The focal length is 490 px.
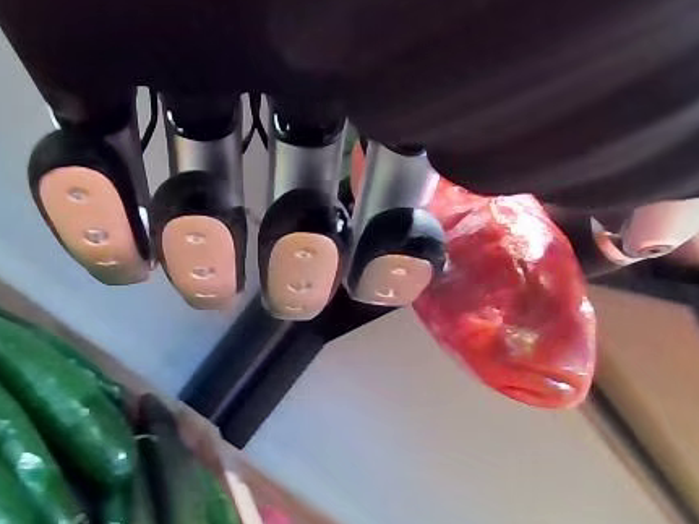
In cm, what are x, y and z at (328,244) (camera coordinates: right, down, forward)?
(-0.5, -0.3, 10.7)

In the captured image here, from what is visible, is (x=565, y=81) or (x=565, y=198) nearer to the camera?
(x=565, y=81)

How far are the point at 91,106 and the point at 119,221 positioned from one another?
0.02 m

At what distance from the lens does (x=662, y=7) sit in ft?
0.18

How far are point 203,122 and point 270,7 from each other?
52mm

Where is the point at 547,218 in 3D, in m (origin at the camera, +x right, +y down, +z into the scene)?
(0.059, -0.012, 0.156)

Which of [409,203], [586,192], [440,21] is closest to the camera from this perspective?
[440,21]

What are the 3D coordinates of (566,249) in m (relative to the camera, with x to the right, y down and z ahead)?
(0.064, -0.003, 0.153)

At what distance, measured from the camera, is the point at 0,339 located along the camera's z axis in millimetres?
281

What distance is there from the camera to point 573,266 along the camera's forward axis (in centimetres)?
15.1

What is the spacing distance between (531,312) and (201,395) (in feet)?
1.66

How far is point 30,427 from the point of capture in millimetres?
235

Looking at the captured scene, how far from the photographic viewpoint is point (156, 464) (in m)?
0.30

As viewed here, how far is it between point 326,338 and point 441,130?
0.55 m

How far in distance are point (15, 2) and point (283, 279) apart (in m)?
0.07

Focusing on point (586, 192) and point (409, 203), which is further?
point (409, 203)

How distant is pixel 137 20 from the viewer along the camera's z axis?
6.3 cm

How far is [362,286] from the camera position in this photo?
116 mm

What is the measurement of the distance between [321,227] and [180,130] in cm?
3.8

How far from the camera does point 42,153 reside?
8.6cm

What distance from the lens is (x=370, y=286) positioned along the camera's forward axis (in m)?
0.12

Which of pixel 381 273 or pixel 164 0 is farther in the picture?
pixel 381 273

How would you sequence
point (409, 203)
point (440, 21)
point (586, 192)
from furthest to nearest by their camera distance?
1. point (409, 203)
2. point (586, 192)
3. point (440, 21)
